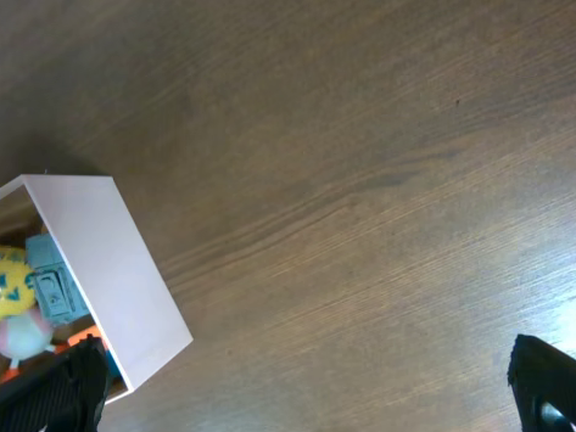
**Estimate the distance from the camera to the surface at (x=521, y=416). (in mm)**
89 millimetres

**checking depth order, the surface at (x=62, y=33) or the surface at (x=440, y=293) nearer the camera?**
the surface at (x=440, y=293)

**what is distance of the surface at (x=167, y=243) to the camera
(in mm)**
399 millimetres

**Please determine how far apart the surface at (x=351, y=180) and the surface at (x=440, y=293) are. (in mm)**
127 millimetres

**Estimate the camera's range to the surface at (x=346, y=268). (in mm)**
361 millimetres

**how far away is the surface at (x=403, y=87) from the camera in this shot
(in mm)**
339 millimetres

